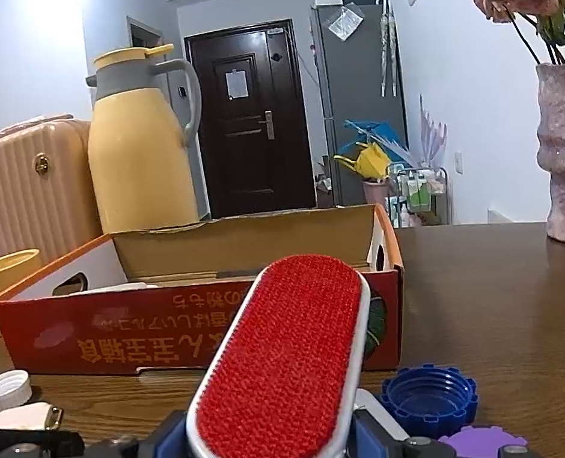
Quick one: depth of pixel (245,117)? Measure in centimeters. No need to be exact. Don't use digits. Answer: Four hundred sixty-eight centimetres
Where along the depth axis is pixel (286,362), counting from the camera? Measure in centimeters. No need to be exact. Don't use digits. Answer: Fourteen centimetres
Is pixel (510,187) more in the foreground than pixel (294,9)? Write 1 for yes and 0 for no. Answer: 1
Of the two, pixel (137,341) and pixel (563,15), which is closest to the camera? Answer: Pixel (137,341)
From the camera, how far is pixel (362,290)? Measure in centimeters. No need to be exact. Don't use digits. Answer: Eighteen centimetres
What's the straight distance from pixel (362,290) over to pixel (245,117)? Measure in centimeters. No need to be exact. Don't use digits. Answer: Four hundred sixty-eight centimetres
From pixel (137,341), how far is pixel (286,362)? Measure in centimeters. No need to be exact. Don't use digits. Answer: Nineteen centimetres
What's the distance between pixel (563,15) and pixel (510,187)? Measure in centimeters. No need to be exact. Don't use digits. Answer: Ninety-five centimetres
